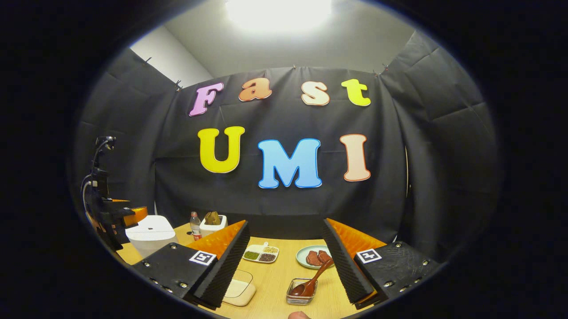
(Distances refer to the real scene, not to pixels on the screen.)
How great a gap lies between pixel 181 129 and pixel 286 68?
975mm

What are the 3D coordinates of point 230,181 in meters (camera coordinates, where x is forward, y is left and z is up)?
(0.797, 0.329, -0.131)

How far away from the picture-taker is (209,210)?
78.4 cm

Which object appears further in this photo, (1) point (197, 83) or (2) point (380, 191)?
(1) point (197, 83)

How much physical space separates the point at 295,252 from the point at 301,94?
1043 millimetres

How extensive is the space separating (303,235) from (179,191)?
91.4cm

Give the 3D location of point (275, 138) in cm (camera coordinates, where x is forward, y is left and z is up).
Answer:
(80.5, 5.6, 16.1)

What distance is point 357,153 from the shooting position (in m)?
0.759

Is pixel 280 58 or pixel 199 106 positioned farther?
pixel 280 58

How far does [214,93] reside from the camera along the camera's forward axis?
873mm

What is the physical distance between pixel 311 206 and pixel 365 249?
709mm

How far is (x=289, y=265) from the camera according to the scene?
45.3 centimetres

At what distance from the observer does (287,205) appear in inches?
29.83

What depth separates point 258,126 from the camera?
819mm

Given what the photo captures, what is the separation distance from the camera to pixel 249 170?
2.615 feet

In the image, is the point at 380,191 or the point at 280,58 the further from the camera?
the point at 280,58

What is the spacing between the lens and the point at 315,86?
32.69 inches
